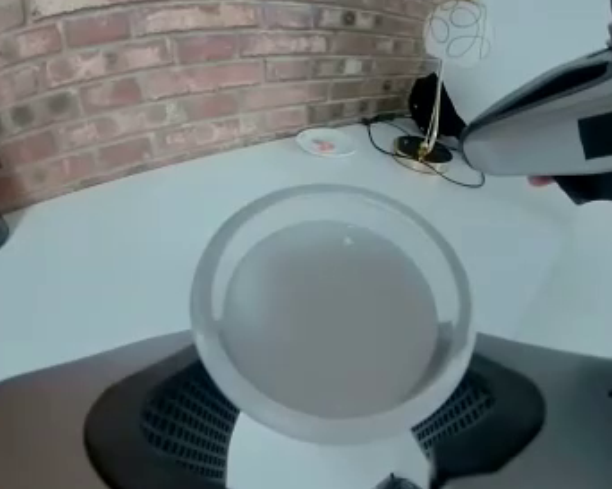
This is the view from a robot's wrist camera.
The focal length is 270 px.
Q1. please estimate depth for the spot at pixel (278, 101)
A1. Approx. 0.552 meters.

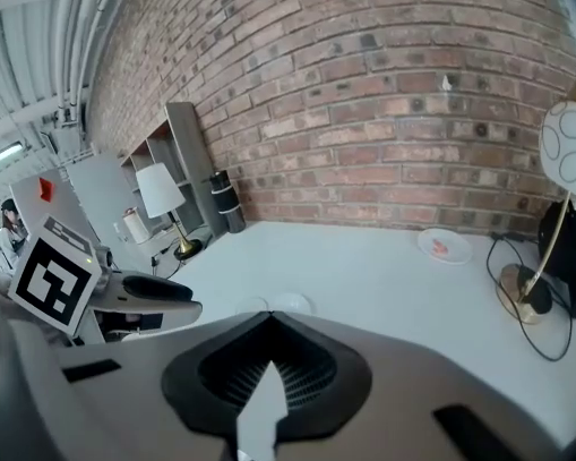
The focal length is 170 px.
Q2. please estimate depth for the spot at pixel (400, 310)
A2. Approx. 0.278 meters.

